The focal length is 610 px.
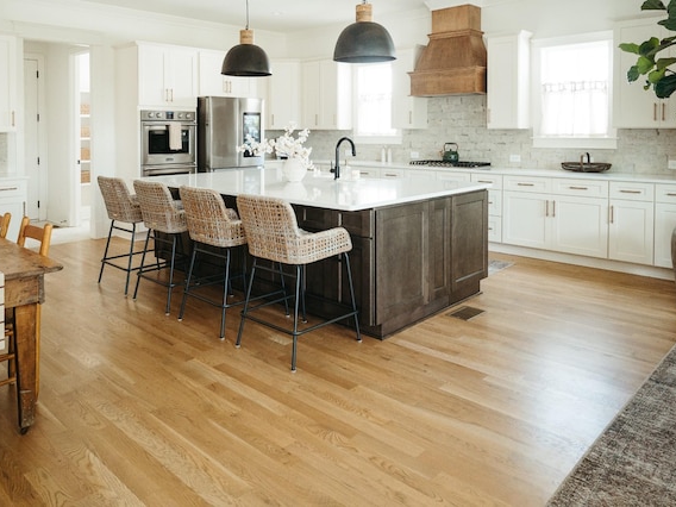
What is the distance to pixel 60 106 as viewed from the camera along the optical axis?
27.2 ft

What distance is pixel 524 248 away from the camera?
6.65 m

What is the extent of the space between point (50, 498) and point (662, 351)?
3.42m

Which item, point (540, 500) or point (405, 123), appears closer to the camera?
point (540, 500)

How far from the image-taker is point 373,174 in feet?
25.3

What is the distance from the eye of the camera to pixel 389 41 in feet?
14.1

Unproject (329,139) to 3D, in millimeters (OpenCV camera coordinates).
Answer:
(-134, -1698, 9046)

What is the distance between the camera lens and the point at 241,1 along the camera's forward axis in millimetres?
6962

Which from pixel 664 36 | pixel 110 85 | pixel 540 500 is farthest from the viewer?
pixel 110 85

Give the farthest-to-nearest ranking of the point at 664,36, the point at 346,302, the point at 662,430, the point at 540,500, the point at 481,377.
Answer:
1. the point at 664,36
2. the point at 346,302
3. the point at 481,377
4. the point at 662,430
5. the point at 540,500

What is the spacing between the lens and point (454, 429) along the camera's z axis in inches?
108

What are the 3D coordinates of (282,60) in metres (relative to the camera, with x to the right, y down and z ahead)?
(-0.80, -2.78, 8.69)

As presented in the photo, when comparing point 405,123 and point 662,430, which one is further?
point 405,123

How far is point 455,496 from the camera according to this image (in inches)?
87.4

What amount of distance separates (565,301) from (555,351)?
1248mm

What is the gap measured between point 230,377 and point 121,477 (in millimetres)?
1037

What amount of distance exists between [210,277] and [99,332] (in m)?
1.12

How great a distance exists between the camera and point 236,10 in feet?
24.3

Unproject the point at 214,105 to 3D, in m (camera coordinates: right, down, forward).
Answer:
(-1.55, -1.86, 7.58)

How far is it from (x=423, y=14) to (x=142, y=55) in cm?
346

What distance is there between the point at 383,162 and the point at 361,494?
6.21m

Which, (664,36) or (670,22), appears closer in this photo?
(670,22)

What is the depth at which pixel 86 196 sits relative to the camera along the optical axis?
28.9 feet
